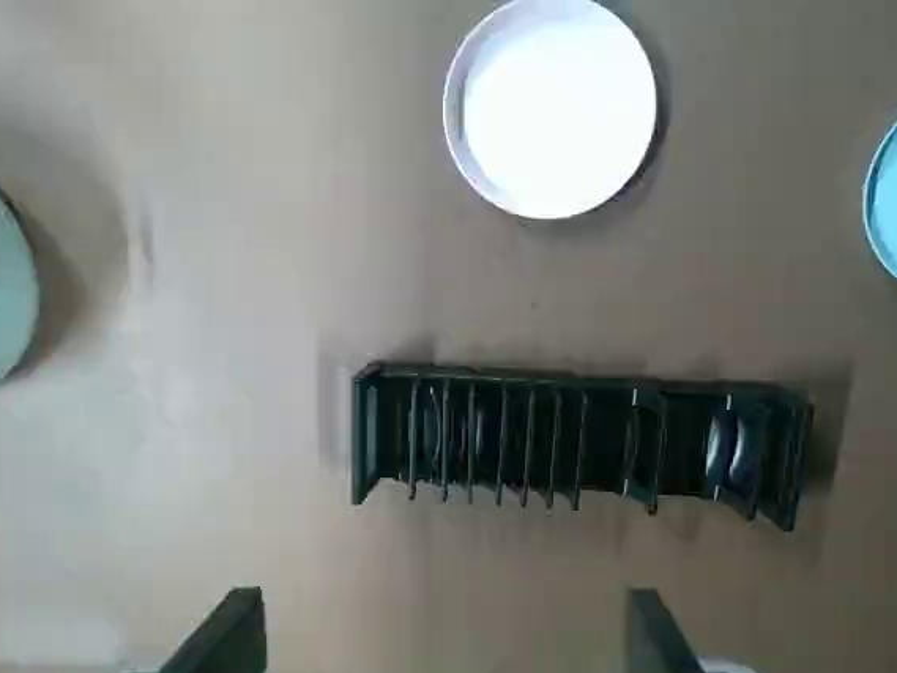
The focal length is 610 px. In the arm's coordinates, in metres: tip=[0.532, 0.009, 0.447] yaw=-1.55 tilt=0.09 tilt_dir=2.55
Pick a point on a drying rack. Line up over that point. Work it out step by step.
Drying rack: at (576, 446)
Spot straight below the gripper: (499, 350)
Offset right in the image ~ 0.071 m
Offset up in the image ~ -0.085 m
Image right, in the arm's axes = (cos(yaw), sin(yaw)) = (cos(-1.55), sin(-1.55)) = (0.021, -1.000)
Image up, in the arm's axes = (-sin(yaw), cos(yaw)) = (1.000, 0.021)
Move = offset right * image right + offset up * image up = 0.071 * (0.021, -1.000) + (-0.085) * (1.000, 0.021) = (-0.084, -0.073) m
Goal = tip + move = (0.532, 0.009) + (-0.084, -0.073) = (0.448, -0.064) m
Length of the move = sqrt((-0.084)**2 + (-0.073)**2) = 0.111 m
Lined up before the move (within 0.02 m)? 0.111 >= 0.02, so no
